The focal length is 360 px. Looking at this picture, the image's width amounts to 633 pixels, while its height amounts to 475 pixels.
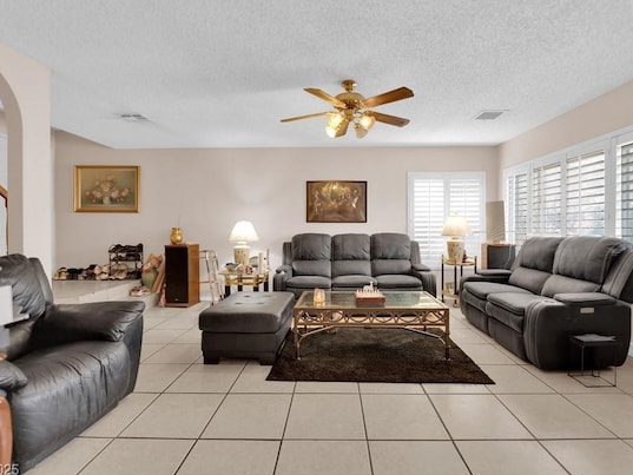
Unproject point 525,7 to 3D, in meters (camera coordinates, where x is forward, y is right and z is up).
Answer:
(2.19, 1.31, 1.44)

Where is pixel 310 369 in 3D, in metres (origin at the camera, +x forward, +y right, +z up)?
(2.97, -0.04, -1.08)

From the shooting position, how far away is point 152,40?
2.69 meters

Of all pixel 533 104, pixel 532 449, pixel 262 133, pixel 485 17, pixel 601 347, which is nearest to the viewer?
pixel 532 449

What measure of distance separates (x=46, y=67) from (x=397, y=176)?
4.71 m

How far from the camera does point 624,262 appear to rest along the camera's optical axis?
2.91 meters

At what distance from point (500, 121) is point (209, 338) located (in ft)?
14.1

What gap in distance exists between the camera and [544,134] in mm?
4603

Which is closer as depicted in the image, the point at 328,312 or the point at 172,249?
the point at 328,312

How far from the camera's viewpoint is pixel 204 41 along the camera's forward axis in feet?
8.82

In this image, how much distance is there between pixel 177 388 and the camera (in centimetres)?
271

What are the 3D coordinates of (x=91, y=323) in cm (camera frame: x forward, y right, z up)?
(238, -145, -55)

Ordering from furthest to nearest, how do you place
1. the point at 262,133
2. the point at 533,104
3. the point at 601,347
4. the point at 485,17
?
the point at 262,133
the point at 533,104
the point at 601,347
the point at 485,17

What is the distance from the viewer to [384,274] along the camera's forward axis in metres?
5.30

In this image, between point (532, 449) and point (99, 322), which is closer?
point (532, 449)

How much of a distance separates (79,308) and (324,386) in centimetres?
180

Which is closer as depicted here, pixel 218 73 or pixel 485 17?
pixel 485 17

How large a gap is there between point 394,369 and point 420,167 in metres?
3.98

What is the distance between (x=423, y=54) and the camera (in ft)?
9.25

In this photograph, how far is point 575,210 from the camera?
3.97 metres

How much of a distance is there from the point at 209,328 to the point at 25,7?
2.54 meters

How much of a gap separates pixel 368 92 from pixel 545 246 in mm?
2613

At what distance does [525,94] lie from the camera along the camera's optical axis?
363 centimetres
